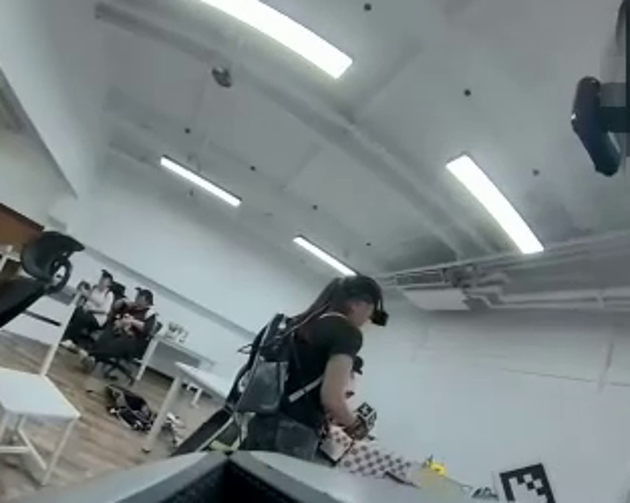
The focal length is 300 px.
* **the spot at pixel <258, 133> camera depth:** 3.72 m
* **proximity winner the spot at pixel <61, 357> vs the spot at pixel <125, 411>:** the spot at pixel <125, 411>
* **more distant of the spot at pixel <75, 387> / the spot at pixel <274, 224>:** the spot at pixel <274, 224>
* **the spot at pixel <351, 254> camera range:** 5.48 m
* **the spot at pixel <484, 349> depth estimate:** 3.81 m
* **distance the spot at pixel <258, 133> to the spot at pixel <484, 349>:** 3.94 m
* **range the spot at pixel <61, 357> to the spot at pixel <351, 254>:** 4.74 m
